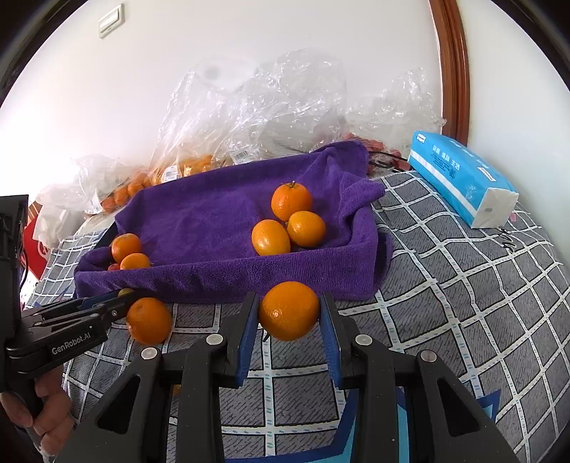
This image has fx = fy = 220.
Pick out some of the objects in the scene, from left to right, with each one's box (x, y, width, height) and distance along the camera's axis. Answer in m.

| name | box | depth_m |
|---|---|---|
| purple towel | [74, 141, 318, 162] | 0.246 |
| clear plastic bag | [149, 50, 197, 134] | 0.272 |
| clear plastic bag | [344, 68, 102, 91] | 0.329 |

